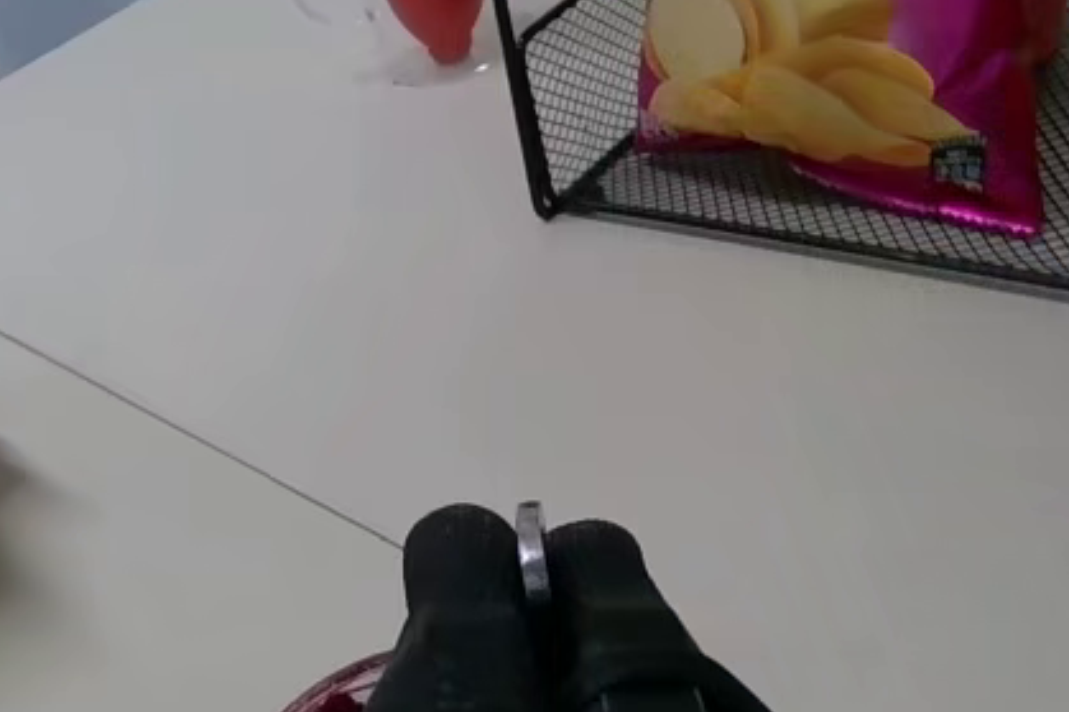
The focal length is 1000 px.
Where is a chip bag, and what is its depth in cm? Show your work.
Pixel: (833, 24)
Endpoints: (641, 59), (1021, 59)
Size in pixels = 1021 - 641 = 380 px
Actual size ≈ 11.0 cm
Depth = focal length · actual size / size in pixels = 1000 · 11.0 / 380 = 28.9 cm
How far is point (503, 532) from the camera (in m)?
0.095
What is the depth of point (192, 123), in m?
0.529
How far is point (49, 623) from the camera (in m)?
0.286
